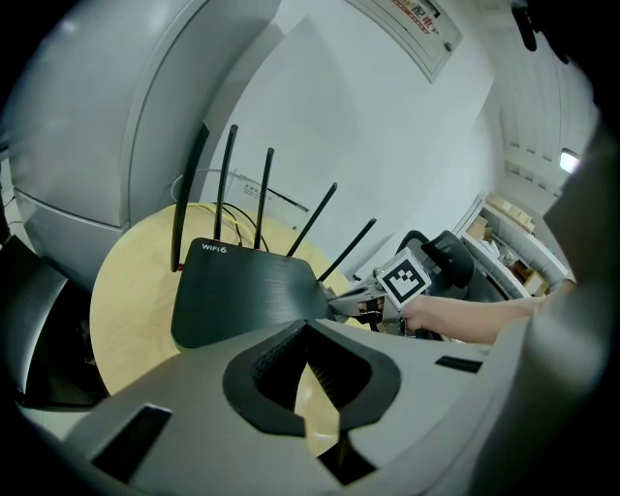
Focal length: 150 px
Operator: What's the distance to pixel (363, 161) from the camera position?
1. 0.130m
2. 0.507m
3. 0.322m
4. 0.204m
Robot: 2
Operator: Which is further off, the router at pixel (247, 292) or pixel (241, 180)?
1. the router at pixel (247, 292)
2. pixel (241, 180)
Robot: 2
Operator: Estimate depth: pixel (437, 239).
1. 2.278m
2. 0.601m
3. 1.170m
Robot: 2
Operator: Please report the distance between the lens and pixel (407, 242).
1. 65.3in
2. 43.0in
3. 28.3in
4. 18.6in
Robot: 3
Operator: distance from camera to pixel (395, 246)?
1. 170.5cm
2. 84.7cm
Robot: 2
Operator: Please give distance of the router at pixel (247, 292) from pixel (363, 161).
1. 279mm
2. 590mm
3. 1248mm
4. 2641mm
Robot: 2
